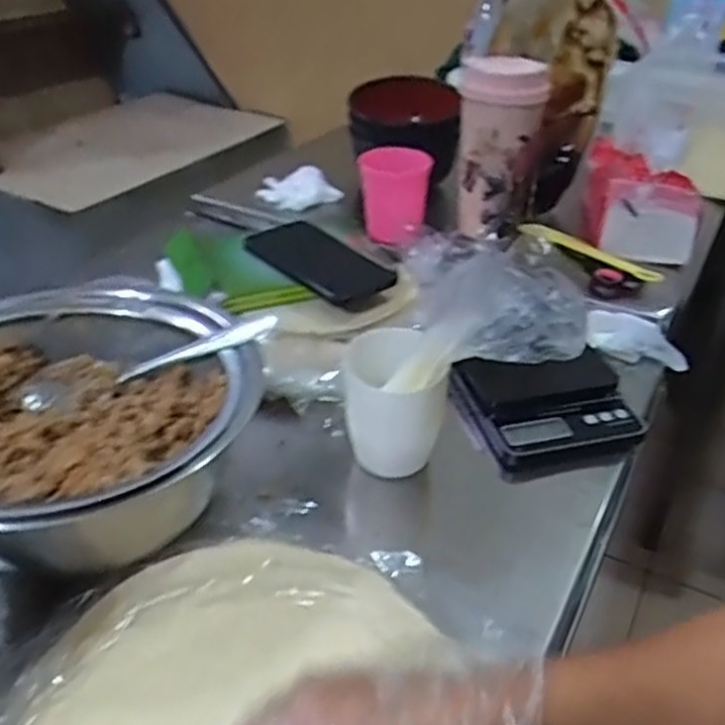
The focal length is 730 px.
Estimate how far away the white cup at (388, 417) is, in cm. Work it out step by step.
Edge pixels: (395, 326), (395, 479)
Real span ≈ 11.3 cm
Apparent span = 479 − 326 = 153 px
Depth = focal length × real span / apparent span = 730 × 11.3 / 153 = 53.9 cm
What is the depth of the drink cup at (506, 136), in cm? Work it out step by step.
Edge pixels: (497, 55), (495, 233)
Real span ≈ 18.6 cm
Apparent span = √((497 − 495)² + (233 − 55)²) = 178 px
Depth = focal length × real span / apparent span = 730 × 18.6 / 178 = 76.3 cm
